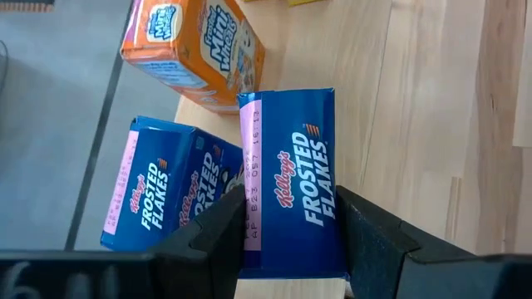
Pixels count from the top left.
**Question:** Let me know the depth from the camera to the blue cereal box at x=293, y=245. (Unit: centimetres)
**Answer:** roughly 8.8 cm

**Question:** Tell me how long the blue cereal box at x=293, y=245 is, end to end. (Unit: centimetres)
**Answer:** roughly 6.7 cm

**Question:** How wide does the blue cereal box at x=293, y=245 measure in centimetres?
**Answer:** roughly 3.2 cm

